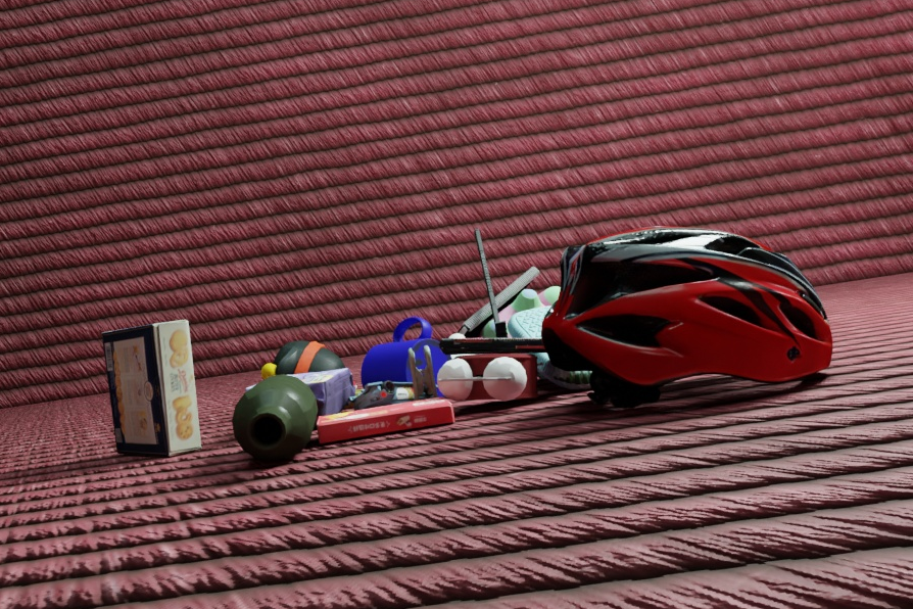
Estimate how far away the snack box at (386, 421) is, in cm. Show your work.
Edges: (317, 430), (453, 408)
Real size ≈ 13.9 cm
Apparent size = √((453 − 317)² + (430 − 408)²) = 138 px
Focal length ≈ 940 px
Distance from the camera = focal length × real size ÷ apparent size = 940 × 13.9 ÷ 138 = 94.7 cm
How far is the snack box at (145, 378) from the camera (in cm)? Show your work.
Edges: (144, 325), (162, 455)
Real size ≈ 14.7 cm
Apparent size = √((162 − 144)² + (455 − 325)²) = 131 px
Distance from the camera = focal length × real size ÷ apparent size = 940 × 14.7 ÷ 131 = 105.5 cm
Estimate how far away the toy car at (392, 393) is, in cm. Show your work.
Edges: (352, 407), (434, 394)
Real size ≈ 9.2 cm
Apparent size = √((434 − 352)² + (407 − 394)²) = 83 px
Distance from the camera = focal length × real size ÷ apparent size = 940 × 9.2 ÷ 83 = 104.2 cm
